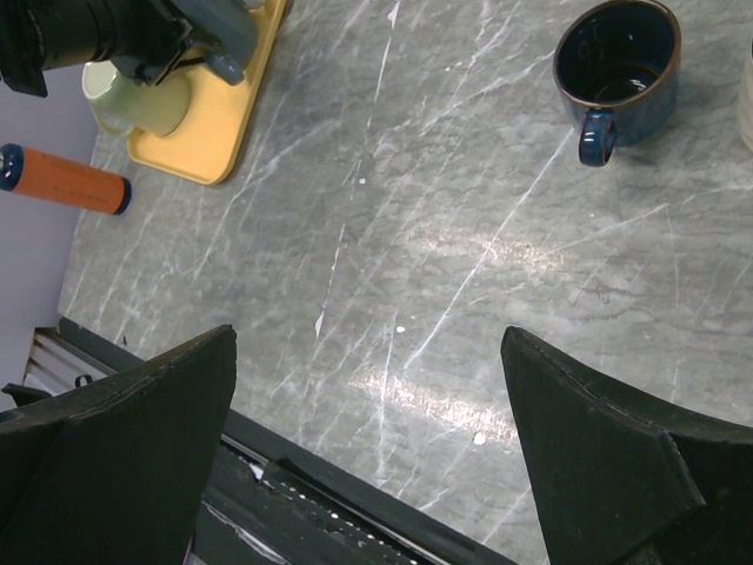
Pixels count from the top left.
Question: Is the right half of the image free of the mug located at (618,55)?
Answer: No

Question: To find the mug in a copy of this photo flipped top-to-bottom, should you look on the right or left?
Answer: Right

